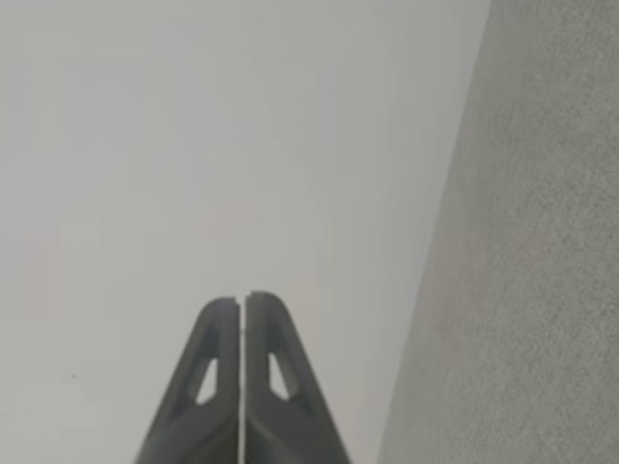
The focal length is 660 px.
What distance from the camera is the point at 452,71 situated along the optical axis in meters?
0.593

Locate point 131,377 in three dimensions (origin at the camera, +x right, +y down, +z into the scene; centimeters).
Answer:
(-19.6, 16.3, 71.8)

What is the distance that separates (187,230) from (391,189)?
0.201 metres

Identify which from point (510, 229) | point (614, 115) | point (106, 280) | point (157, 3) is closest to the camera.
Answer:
point (614, 115)

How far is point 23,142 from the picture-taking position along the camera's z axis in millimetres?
562

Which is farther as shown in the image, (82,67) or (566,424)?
(82,67)

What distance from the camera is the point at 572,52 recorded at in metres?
0.272

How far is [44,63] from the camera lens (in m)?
0.531

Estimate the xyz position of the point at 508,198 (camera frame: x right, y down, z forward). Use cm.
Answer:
(9.5, -1.6, 32.9)

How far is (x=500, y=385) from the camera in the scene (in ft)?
1.064

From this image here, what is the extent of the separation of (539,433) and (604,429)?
0.157 ft

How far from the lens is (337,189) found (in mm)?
640

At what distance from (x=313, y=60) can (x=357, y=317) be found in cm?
29.0

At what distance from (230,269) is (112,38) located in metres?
0.257

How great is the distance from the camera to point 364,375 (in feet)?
2.523

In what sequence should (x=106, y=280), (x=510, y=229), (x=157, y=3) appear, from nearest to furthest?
(x=510, y=229) → (x=157, y=3) → (x=106, y=280)

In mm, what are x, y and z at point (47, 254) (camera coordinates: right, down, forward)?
(-256, 24, 623)

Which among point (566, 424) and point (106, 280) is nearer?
point (566, 424)

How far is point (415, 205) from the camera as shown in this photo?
0.660 meters

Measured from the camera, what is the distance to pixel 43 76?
536 millimetres

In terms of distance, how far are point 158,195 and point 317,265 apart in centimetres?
17.9

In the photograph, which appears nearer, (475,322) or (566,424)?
(566,424)

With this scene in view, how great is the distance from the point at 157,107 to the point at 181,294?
204mm
